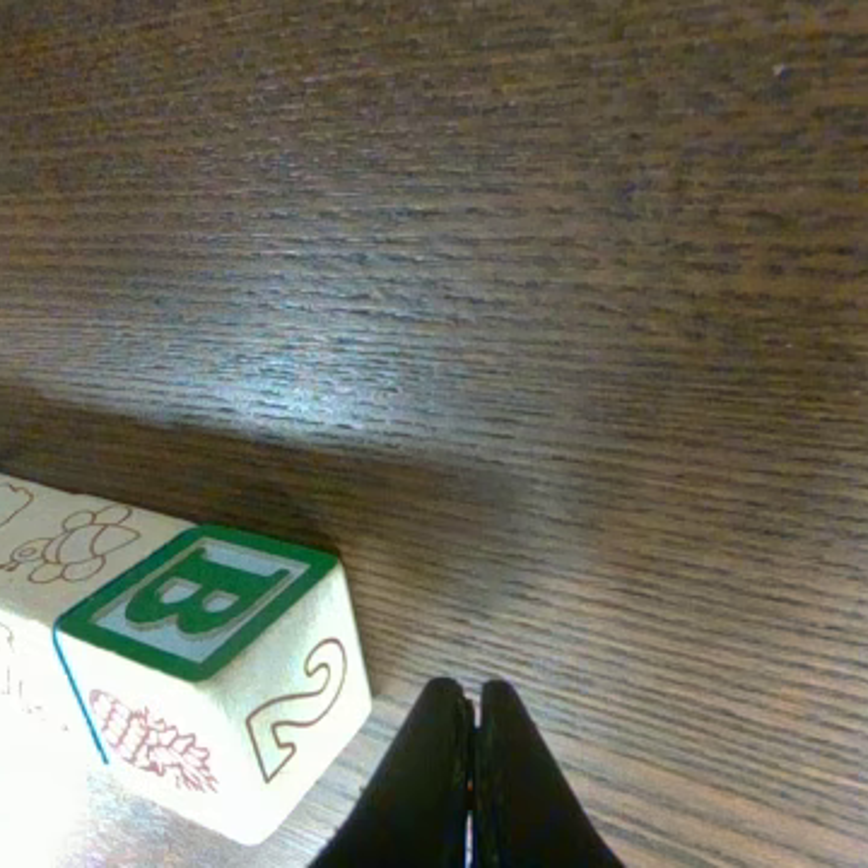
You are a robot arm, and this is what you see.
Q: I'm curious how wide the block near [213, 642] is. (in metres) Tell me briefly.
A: Approximately 0.041 metres.
